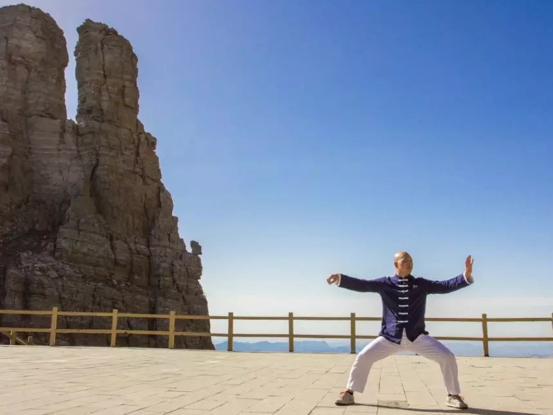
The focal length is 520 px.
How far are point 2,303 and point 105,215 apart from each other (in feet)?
47.4

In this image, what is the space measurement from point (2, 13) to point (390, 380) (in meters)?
64.7

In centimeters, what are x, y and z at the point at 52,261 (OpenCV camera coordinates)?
(-2090, 500, 4769)

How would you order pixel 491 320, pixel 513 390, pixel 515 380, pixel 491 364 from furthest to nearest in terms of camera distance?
pixel 491 320
pixel 491 364
pixel 515 380
pixel 513 390

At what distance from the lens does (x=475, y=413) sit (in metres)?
5.57

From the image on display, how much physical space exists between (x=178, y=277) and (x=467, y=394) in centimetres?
5115

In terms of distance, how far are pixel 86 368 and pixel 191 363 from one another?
8.55 ft

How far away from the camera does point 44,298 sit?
4489 centimetres

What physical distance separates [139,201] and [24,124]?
47.6 ft

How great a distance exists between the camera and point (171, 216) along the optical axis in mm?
61458

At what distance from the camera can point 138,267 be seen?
54756mm

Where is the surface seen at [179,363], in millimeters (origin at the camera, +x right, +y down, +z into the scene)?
(-2249, 3612, 11951)

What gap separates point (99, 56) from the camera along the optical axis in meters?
60.9

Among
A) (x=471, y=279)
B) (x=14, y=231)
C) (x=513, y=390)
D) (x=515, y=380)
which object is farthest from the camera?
(x=14, y=231)

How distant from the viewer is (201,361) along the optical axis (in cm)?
1282

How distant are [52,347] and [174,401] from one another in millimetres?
13683

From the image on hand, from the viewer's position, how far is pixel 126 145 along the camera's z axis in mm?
58942

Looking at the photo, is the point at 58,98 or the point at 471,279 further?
the point at 58,98

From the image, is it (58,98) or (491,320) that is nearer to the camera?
(491,320)

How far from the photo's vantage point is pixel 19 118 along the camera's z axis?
180 ft

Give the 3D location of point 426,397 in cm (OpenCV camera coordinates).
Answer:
(193, 244, 677)

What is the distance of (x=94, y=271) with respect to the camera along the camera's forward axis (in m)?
50.3

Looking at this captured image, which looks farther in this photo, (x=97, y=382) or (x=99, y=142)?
(x=99, y=142)
